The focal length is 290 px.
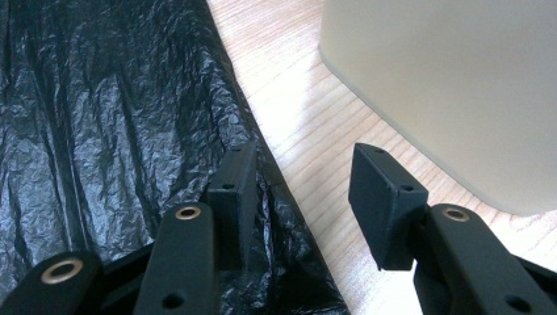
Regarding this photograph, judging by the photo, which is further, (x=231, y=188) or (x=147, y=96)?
(x=147, y=96)

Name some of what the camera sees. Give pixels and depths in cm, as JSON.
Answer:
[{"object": "black plastic bag", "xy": [120, 131], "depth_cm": 13.3}]

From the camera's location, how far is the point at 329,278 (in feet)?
0.344

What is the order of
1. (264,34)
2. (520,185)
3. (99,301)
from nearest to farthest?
(99,301), (520,185), (264,34)

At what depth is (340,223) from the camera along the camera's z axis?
0.396 feet

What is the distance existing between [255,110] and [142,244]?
0.258 feet

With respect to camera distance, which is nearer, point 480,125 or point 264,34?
point 480,125

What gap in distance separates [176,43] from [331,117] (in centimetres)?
9.0

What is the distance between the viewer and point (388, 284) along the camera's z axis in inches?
4.35

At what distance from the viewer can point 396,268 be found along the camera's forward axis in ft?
0.262

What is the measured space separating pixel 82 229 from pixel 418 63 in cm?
14.2

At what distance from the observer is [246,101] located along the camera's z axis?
140mm

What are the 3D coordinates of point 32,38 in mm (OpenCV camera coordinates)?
(-133, -64, 153)

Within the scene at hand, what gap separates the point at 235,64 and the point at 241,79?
11mm

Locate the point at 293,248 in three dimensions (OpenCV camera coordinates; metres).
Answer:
(0.006, 0.035, 0.109)

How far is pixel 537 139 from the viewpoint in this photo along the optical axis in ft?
0.252

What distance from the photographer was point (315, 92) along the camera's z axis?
0.488 ft

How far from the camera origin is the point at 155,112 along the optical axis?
0.136 meters
